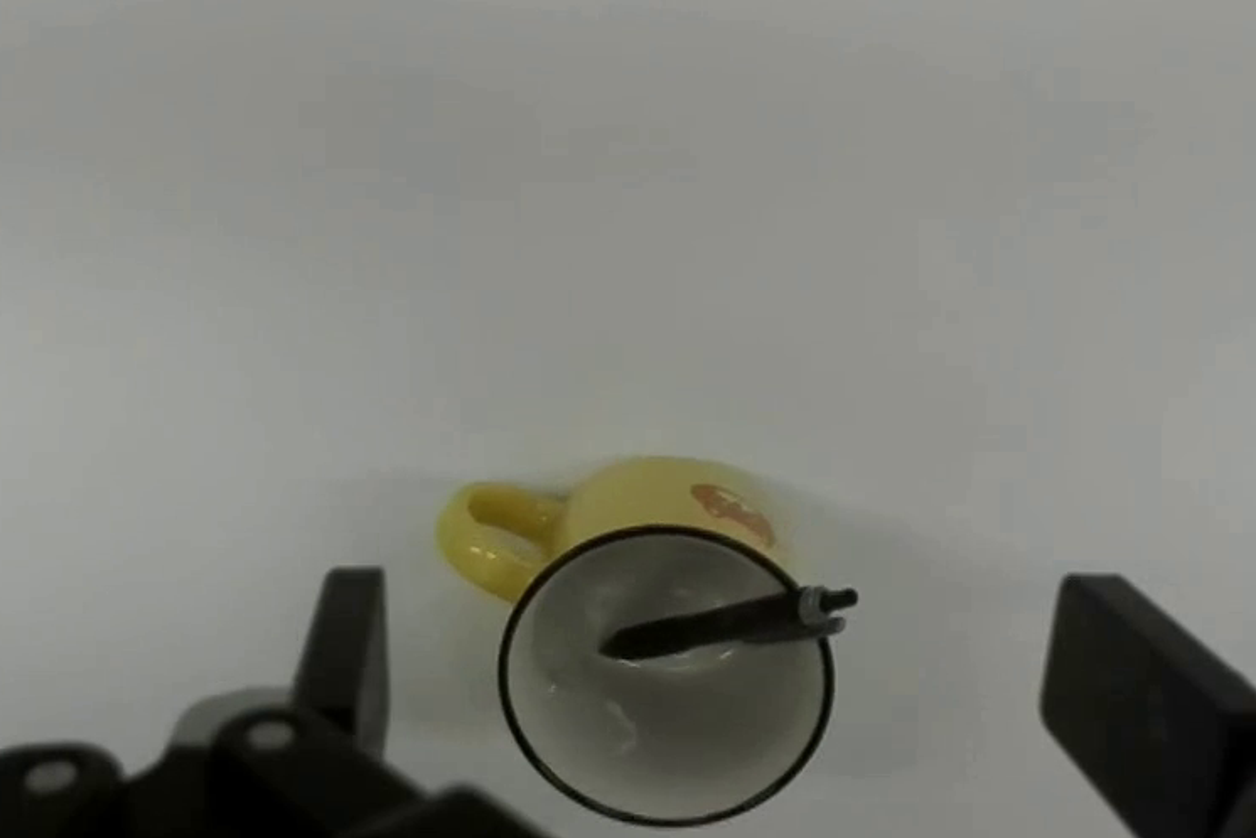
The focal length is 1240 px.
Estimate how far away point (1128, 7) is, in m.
0.358
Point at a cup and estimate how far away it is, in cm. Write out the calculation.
Position in the image: (678, 737)
Opposite edges: (589, 477), (719, 820)
Span in pixels = √((719 - 589)² + (820 - 477)²) = 367 px
Physical span ≈ 11.4 cm
Depth = focal length × physical span / span in pixels = 1240 × 11.4 / 367 = 38.5 cm
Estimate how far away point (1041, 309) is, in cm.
39.0
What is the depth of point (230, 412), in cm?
43.4
